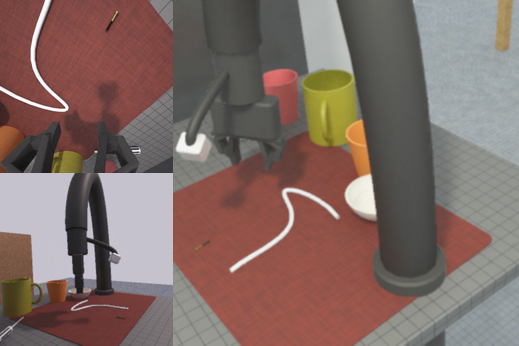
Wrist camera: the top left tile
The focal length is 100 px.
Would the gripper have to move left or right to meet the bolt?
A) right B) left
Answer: A) right
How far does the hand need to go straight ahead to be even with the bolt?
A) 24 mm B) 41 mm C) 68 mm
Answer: C) 68 mm
